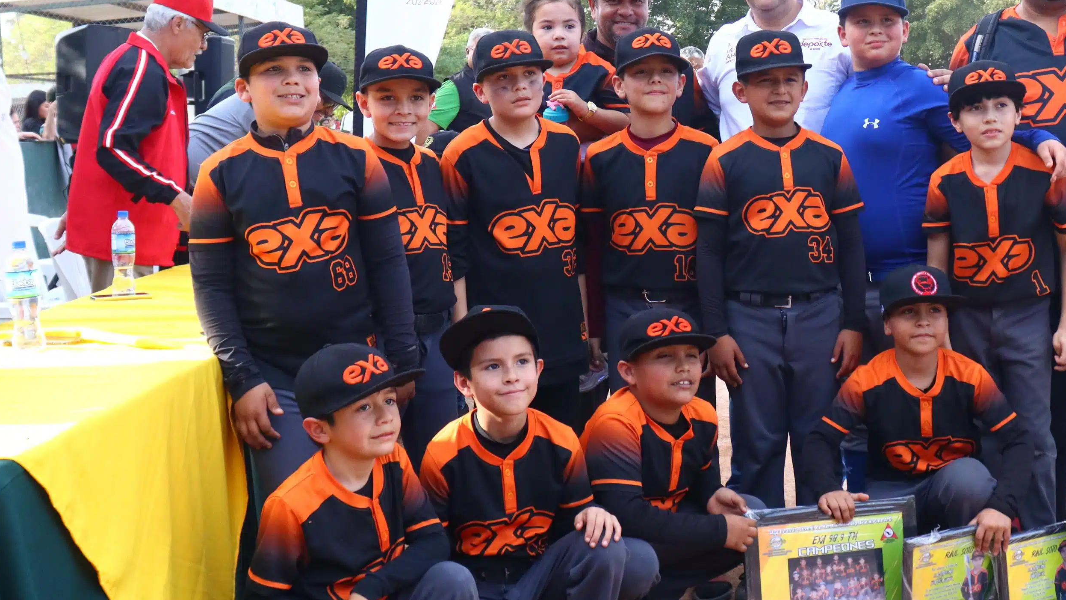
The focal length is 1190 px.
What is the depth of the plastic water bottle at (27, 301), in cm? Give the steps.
Opposite edges: (20, 239), (30, 349)
Real size ≈ 34.6 cm
Size in pixels = sqrt((30 - 20)^2 + (349 - 239)^2) = 110 px
Distance = focal length * real size / size in pixels = 1190 * 34.6 / 110 = 374.3 cm
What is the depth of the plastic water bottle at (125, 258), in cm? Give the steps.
Opposite edges: (124, 209), (124, 296)
Real size ≈ 37.8 cm
Size in pixels = 296 - 209 = 87 px
Distance = focal length * real size / size in pixels = 1190 * 37.8 / 87 = 517.0 cm
